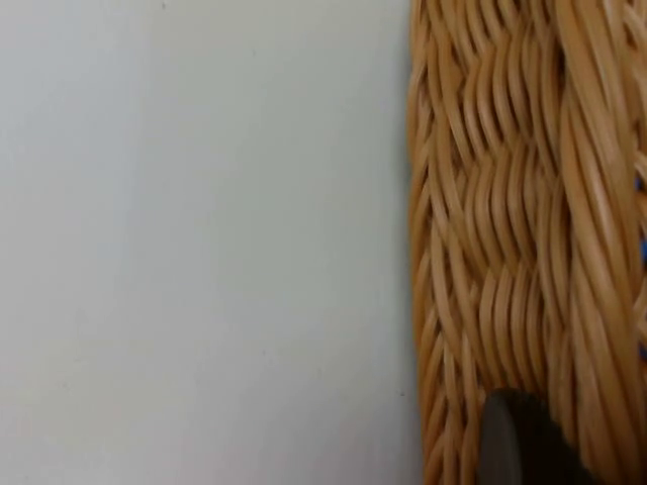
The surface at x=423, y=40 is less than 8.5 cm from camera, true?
no
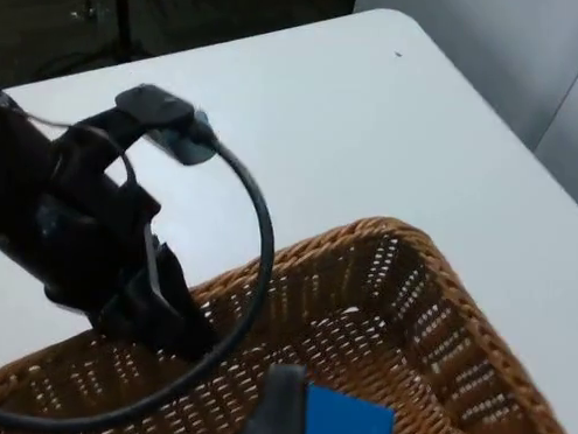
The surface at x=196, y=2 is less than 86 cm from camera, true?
no
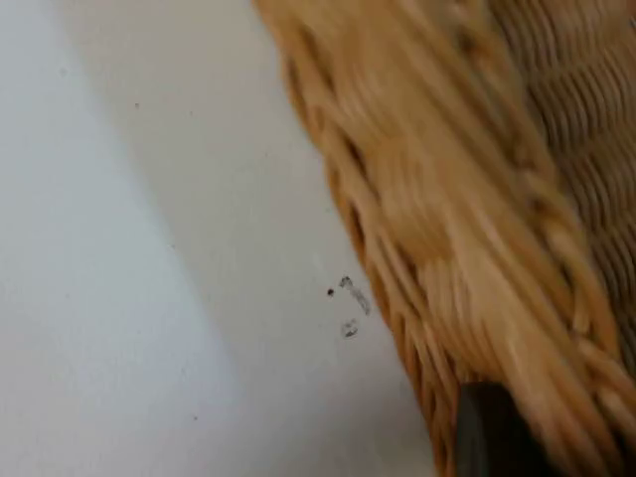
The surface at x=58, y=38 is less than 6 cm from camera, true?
no
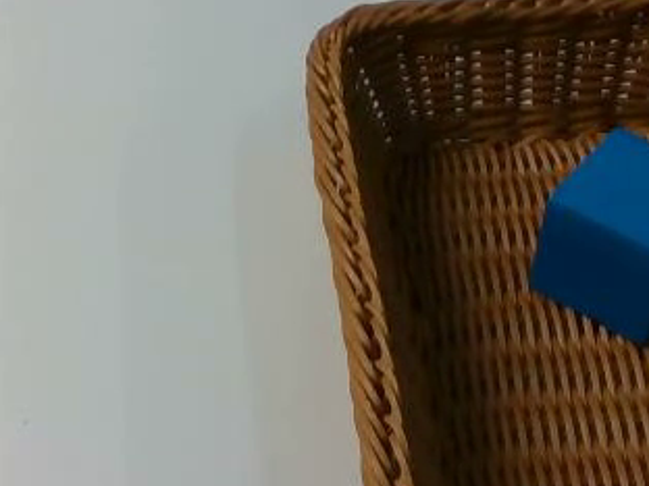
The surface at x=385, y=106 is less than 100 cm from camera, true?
yes
